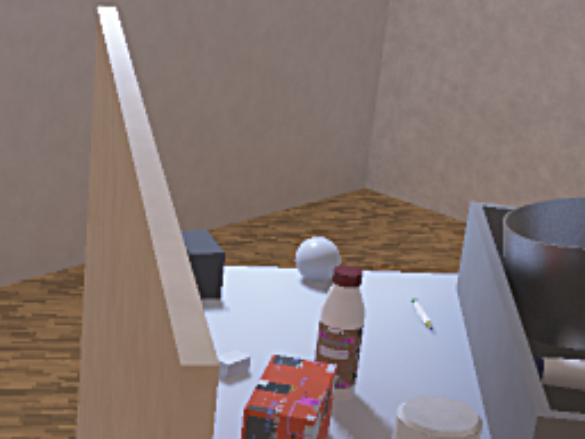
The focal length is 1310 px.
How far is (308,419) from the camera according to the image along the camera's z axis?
114.8cm

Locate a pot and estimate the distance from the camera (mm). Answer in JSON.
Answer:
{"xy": [581, 280], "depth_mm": 1362}

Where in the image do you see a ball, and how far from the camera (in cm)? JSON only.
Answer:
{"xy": [317, 260], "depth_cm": 163.6}

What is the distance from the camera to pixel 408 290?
5.503ft

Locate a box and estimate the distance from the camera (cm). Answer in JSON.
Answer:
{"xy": [285, 424], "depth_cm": 115.3}

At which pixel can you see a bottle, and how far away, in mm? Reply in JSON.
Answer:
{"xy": [342, 328], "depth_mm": 1324}

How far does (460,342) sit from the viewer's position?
153.2cm

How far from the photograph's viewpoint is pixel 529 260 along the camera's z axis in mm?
1394

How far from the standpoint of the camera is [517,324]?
128.0 cm

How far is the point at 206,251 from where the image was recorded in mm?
1563
